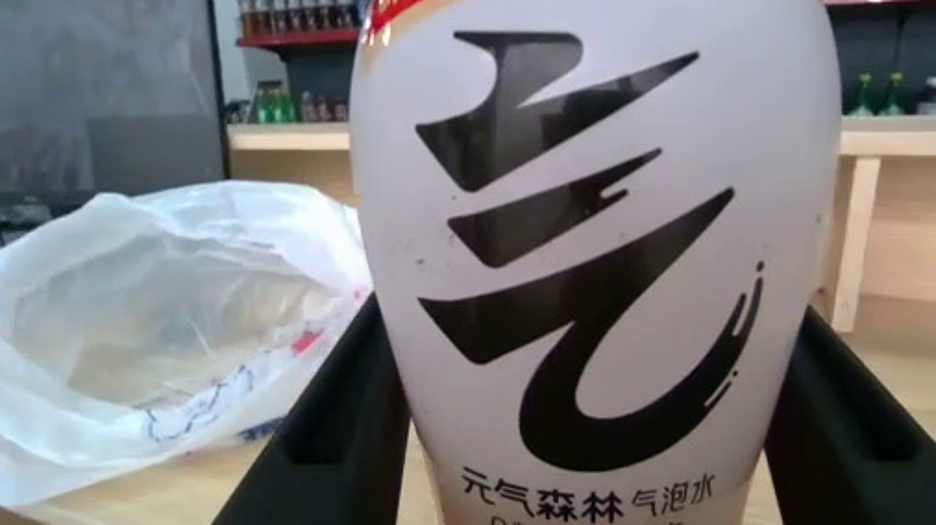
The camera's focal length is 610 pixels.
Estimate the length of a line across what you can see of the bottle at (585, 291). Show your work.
Real size ~ 5.9 cm
Endpoints: (378, 291), (811, 291)
Apparent size = 811 - 378 = 433 px
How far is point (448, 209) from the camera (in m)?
0.070
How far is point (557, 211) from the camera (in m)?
0.067
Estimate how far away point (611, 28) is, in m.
0.062
